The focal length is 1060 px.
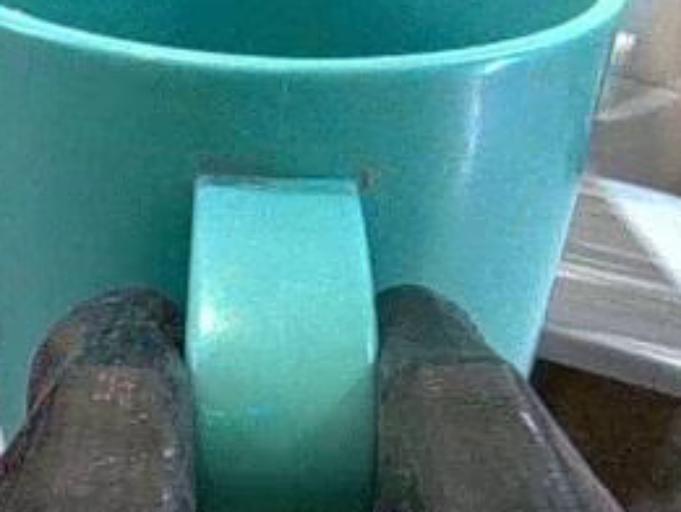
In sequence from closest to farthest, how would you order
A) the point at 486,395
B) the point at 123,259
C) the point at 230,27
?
1. the point at 486,395
2. the point at 123,259
3. the point at 230,27

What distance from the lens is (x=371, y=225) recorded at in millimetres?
100

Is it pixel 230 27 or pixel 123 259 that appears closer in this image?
pixel 123 259

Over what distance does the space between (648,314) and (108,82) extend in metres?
0.508

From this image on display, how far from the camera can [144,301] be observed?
88 millimetres

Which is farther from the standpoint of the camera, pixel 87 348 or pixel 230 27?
pixel 230 27

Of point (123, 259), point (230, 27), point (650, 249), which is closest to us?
point (123, 259)

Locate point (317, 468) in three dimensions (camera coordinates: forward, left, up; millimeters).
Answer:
(79, 2, -16)

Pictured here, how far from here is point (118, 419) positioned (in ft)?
0.226

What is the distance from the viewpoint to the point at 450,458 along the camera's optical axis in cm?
7.0

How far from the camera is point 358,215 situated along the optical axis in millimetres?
91

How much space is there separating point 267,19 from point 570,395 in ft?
1.255

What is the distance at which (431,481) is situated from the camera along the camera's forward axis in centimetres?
6.9

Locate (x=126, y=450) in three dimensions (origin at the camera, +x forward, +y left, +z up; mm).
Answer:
(66, 14, -12)

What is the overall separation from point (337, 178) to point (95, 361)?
0.098 feet

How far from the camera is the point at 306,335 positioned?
0.082 meters

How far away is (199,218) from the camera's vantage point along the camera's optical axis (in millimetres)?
89

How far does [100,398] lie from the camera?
7.1 cm

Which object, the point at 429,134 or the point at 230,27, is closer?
the point at 429,134

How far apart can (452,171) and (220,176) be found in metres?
0.021

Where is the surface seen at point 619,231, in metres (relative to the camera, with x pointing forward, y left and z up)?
(0.704, -0.171, 0.016)

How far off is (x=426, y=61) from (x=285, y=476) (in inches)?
1.46

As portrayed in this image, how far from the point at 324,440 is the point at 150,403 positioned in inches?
0.57
